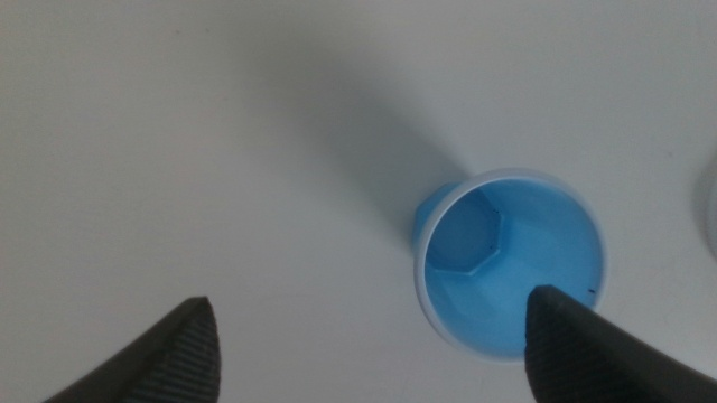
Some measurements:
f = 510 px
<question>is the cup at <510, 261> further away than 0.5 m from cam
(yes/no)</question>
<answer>No</answer>
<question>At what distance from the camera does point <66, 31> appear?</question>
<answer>0.240 m</answer>
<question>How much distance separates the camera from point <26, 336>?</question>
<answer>0.249 m</answer>
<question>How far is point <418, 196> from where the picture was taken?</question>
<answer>0.258 m</answer>
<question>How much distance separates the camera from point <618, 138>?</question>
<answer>0.263 m</answer>
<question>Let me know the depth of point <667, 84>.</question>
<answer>0.263 m</answer>
